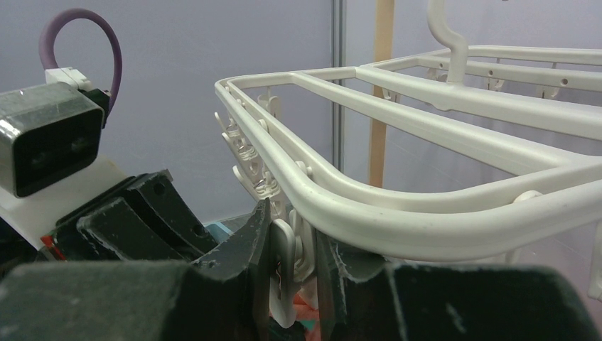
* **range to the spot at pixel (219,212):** 946mm.
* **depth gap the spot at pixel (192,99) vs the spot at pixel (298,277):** 662mm.
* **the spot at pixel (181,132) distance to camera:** 807mm.
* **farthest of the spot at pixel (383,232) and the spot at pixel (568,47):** The spot at pixel (568,47).
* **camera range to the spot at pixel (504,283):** 33mm.
